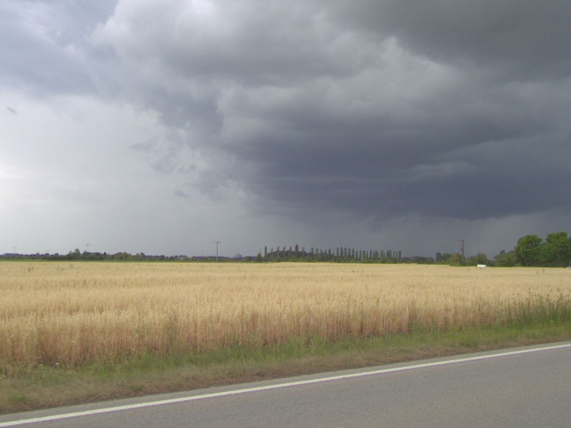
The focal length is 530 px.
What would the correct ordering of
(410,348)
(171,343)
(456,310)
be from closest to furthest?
(171,343)
(410,348)
(456,310)

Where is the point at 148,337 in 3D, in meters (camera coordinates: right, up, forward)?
(-2.09, -1.83, 7.80)

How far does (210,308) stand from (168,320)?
759mm

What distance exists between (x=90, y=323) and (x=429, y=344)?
572 cm

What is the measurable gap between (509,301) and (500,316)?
42 centimetres

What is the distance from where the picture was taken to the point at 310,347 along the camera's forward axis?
8481 mm

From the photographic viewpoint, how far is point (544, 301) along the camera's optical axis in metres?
13.8

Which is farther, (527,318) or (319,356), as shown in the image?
(527,318)

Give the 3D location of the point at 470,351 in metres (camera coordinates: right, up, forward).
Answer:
(3.02, -2.20, 9.13)

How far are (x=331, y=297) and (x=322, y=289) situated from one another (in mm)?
733

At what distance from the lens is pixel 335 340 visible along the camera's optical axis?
9.12 m

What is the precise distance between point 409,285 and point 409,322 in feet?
12.9

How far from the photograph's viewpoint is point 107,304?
8.96 meters

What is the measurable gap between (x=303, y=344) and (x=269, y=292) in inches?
112

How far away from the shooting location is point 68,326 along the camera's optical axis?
279 inches

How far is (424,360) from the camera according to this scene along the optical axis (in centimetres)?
810

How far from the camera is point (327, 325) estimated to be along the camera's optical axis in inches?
399

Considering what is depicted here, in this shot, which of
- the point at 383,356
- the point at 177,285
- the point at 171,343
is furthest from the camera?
the point at 177,285

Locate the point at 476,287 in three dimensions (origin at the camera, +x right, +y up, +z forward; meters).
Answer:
(5.10, -1.95, 15.09)

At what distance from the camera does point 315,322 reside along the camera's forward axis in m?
9.76

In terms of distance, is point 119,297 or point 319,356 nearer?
point 319,356

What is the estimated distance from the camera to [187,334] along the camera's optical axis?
839cm

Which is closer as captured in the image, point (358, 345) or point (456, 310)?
point (358, 345)
